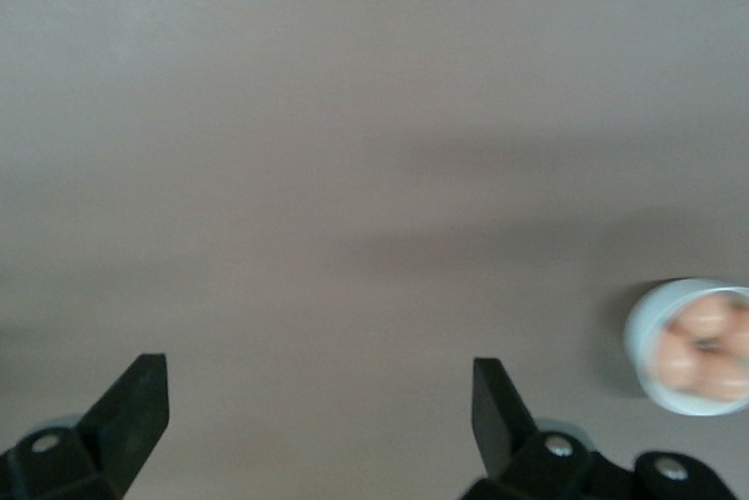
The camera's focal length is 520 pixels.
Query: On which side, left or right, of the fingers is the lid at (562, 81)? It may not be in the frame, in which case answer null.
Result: null
